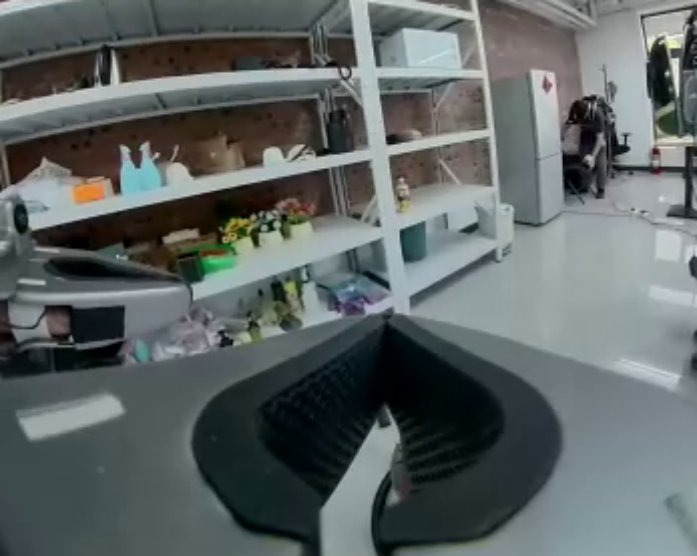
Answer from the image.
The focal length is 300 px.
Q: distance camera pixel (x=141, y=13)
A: 2.9 feet
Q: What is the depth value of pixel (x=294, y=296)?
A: 5.3 feet
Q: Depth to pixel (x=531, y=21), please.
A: 7.9 feet
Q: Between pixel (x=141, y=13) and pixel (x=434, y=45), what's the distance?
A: 5.0 feet
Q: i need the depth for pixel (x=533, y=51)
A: 8.4 feet
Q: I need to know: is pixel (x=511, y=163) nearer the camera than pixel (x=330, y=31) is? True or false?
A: false
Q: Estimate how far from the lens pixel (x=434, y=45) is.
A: 4.4 feet
